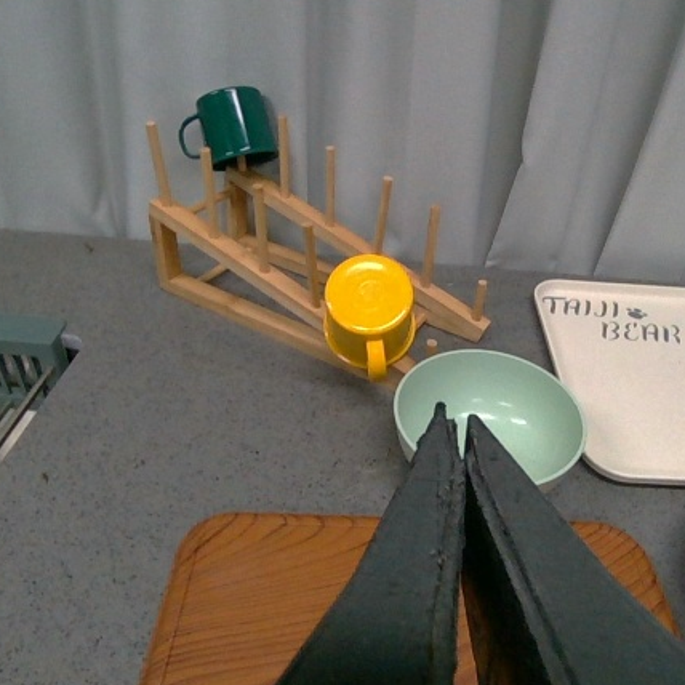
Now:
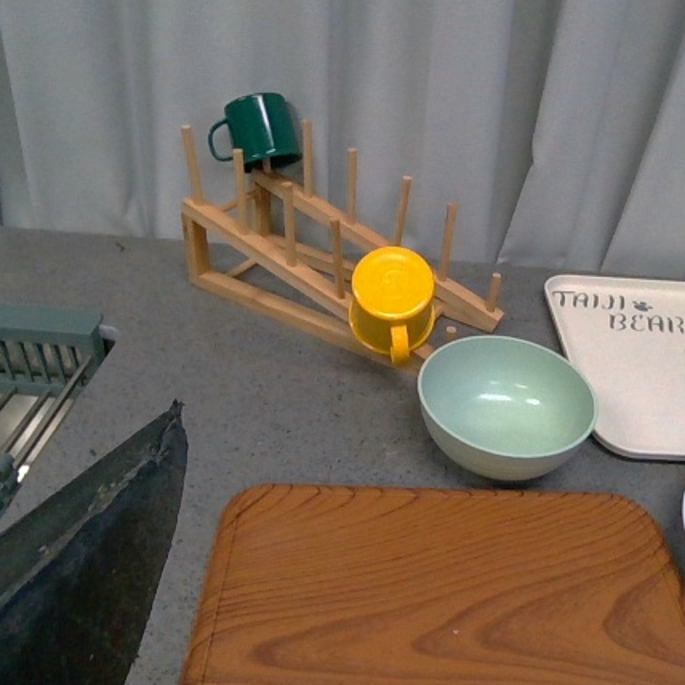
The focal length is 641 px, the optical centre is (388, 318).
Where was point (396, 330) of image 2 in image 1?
[371, 345]
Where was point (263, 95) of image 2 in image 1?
[237, 89]
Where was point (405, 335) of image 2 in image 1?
[382, 350]
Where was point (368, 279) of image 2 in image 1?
[342, 290]
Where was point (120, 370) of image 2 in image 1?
[80, 384]
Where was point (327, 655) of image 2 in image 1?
out of view
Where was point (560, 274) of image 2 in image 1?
[551, 278]
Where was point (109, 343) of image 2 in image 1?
[72, 352]
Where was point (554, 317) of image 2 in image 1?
[543, 325]
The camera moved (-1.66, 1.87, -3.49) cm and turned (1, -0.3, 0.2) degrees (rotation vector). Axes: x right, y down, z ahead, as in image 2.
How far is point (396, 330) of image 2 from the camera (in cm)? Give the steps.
In image 1: (371, 345)
Lens distortion: small
Corrected for the turn = (371, 345) rotated by (-1, 0.3, -0.2) degrees = (374, 356)
Parallax in y = 356 − 330 = 26 px
Pixels from centre = 356 − 318 = 38 px
Depth = (focal length × move down − pixels from centre × move ahead) / parallax = (641 × 1.87 − 38 × (-3.49)) / 26 = (1198.67 − (-132.62)) / 26 = 1331.29 / 26 = 51.2 cm
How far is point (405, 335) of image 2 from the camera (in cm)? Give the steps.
In image 1: (382, 350)
Lens distortion: small
Corrected for the turn = (382, 350) rotated by (-1, 0.3, -0.2) degrees = (385, 361)
Parallax in y = 361 − 335 = 26 px
Pixels from centre = 361 − 318 = 43 px
Depth = (focal length × move down − pixels from centre × move ahead) / parallax = (641 × 1.87 − 43 × (-3.49)) / 26 = (1198.67 − (-150.07)) / 26 = 1348.74 / 26 = 51.9 cm
